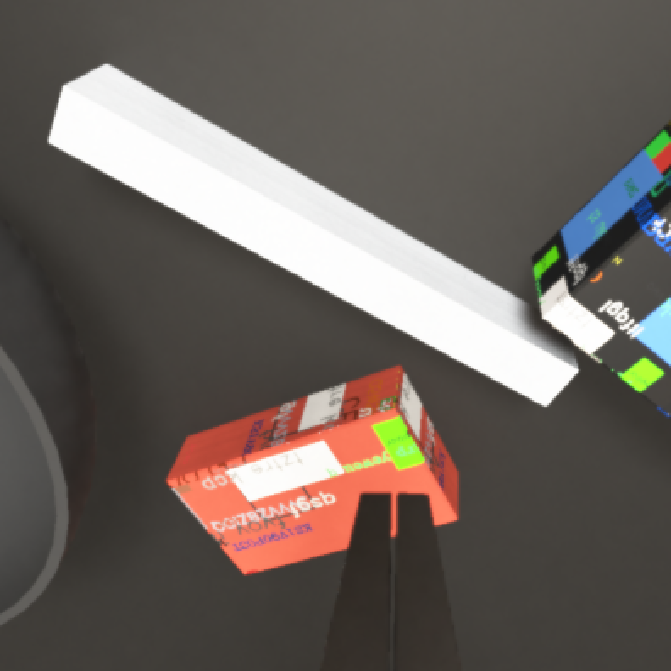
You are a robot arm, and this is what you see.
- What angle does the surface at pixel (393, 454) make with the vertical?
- 90 degrees
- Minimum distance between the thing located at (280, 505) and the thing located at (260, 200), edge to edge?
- 2.4 cm
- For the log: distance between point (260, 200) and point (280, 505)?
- 10.1 cm
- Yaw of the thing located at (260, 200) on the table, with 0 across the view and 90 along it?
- 27 degrees
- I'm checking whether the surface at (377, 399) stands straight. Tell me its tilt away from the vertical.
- 0 degrees
